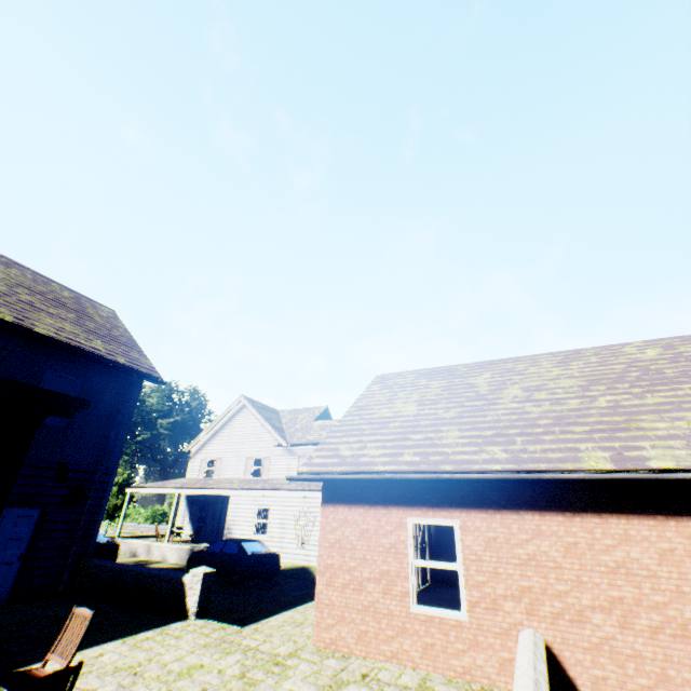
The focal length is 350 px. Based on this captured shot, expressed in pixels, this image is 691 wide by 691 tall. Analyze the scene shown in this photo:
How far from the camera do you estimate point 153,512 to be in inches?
2704

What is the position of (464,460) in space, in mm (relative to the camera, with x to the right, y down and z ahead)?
(2475, 2386, 7168)

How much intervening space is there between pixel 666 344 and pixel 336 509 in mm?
10740

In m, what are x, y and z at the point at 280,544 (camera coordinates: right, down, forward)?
(-3.52, 10.74, 18.62)

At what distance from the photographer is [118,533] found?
24234 millimetres

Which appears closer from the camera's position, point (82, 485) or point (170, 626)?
point (170, 626)

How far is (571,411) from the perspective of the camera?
314 inches

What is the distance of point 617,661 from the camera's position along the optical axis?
5164 millimetres

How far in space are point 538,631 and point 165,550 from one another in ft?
68.3

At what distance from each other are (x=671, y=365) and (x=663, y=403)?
2392 mm

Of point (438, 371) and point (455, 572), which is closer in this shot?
point (438, 371)

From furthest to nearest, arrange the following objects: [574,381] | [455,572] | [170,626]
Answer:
[455,572] > [574,381] > [170,626]

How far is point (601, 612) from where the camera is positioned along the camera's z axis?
543 cm

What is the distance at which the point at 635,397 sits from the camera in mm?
7875

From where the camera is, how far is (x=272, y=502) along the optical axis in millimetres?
19844

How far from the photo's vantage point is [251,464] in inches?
1085

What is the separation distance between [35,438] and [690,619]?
15.0 metres

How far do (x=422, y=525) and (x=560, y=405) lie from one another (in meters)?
9.46

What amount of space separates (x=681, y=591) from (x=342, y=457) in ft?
20.3

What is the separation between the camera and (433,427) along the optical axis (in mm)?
8930

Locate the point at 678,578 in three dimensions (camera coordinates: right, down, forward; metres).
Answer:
(5.04, 3.52, 5.23)

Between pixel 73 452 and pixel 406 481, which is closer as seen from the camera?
pixel 406 481

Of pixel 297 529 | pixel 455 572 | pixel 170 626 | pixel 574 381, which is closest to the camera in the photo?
pixel 170 626
